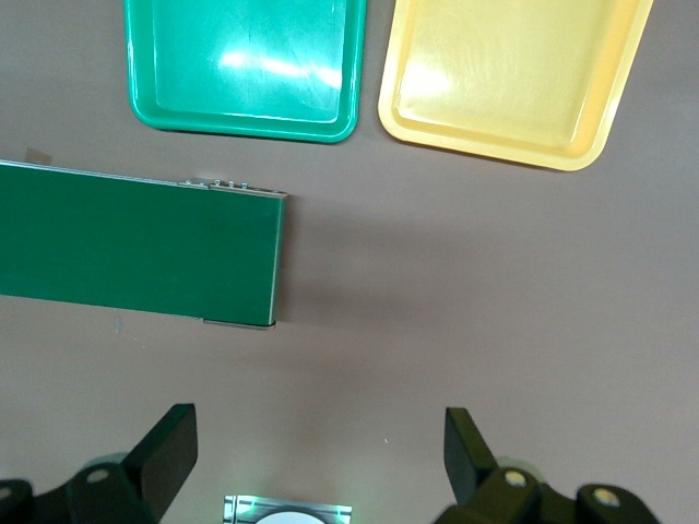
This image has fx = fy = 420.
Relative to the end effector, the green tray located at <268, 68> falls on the left.
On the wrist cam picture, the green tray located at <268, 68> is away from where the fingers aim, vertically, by 24.4cm up.
